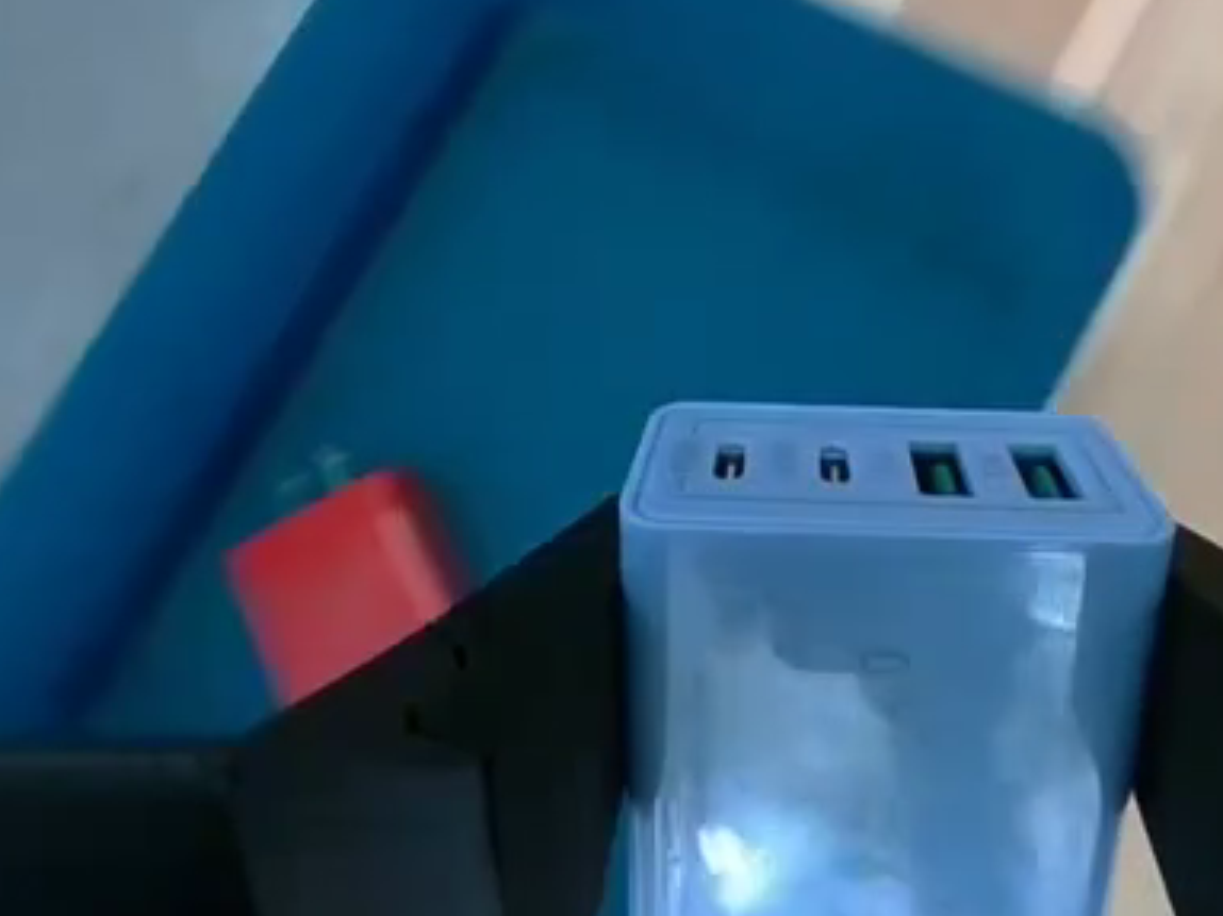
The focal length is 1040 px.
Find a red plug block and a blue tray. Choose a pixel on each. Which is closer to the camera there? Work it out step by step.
Red plug block: pixel (349, 572), depth ~ 24.9 cm
Blue tray: pixel (598, 189), depth ~ 29.3 cm
Comparison: 24.9 < 29.3
Closer: red plug block
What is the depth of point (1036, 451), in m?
0.095
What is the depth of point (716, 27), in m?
0.255
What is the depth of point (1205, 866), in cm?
8.0
